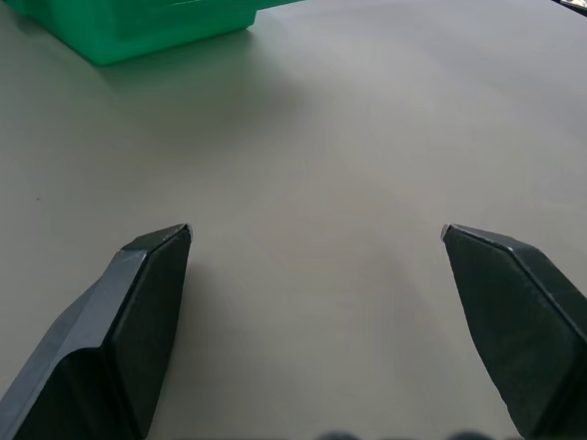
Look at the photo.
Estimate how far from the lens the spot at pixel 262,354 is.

~3.8 inches

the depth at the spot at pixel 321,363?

~3.9 inches

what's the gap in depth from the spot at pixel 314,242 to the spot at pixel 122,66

~1.5 inches

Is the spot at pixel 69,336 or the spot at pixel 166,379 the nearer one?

the spot at pixel 69,336

